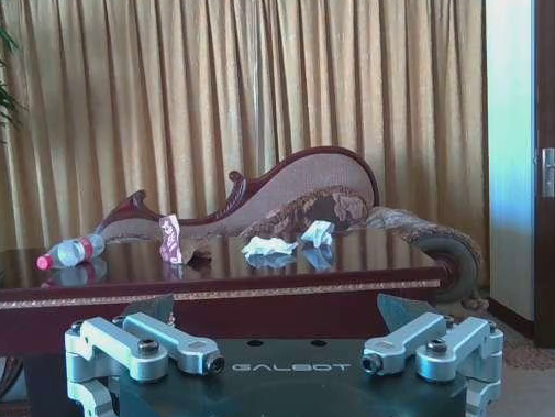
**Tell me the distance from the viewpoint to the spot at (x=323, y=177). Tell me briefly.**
Maybe 2.43 m.

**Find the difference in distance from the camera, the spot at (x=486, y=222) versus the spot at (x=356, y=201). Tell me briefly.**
Approximately 0.84 m.

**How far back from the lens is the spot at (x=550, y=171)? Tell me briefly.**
I'd say 2.13 m.

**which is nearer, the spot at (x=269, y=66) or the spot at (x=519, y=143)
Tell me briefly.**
the spot at (x=519, y=143)

